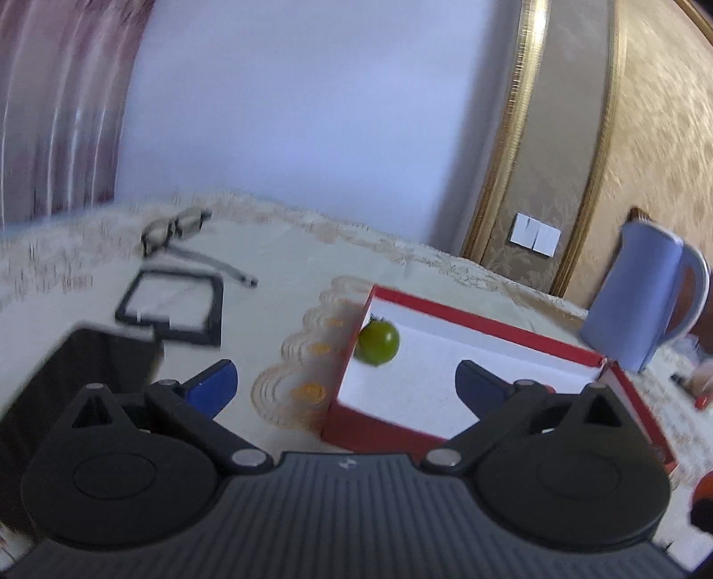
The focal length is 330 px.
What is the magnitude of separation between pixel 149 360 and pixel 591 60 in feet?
4.247

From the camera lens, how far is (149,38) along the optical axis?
2.536 ft

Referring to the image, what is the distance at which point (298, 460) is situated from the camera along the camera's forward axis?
0.197 feet

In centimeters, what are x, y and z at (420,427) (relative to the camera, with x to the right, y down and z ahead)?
(5.0, 10.0, 20.6)

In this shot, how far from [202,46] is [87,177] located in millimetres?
597

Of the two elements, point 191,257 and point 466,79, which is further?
point 466,79

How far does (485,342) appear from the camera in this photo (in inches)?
12.86

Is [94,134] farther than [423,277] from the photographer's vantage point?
Yes

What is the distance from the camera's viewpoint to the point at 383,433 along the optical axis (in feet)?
0.538

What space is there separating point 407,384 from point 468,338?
115 mm

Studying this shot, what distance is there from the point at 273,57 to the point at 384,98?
0.362m

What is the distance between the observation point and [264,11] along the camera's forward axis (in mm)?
760

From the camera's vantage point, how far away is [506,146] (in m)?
0.793

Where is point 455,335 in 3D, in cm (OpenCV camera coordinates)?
(11.3, 5.6, 33.0)

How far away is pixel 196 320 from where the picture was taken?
0.830 ft

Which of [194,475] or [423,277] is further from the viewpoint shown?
[423,277]

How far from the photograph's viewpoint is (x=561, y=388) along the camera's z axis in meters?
0.286
